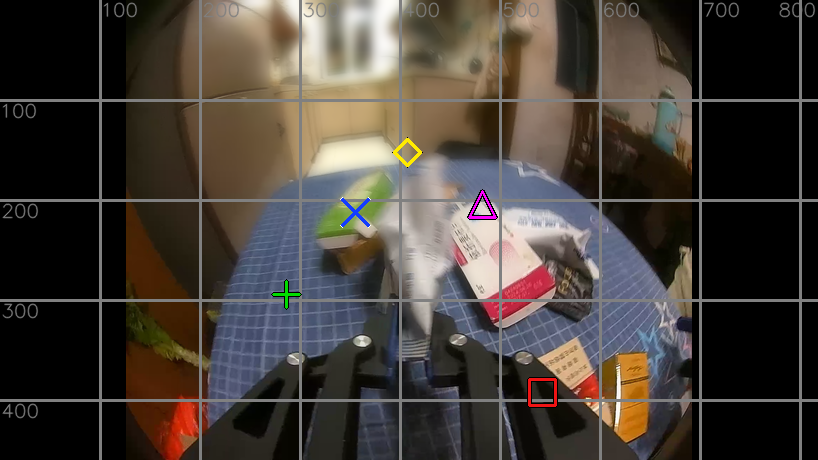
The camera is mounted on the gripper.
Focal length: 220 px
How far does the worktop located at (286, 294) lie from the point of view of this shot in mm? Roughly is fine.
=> 171
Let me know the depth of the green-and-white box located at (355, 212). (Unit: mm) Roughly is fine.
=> 182
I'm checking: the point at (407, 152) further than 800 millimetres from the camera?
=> yes
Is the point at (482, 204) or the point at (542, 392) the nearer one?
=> point at (542, 392)
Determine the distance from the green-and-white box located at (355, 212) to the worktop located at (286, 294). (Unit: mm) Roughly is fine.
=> 99
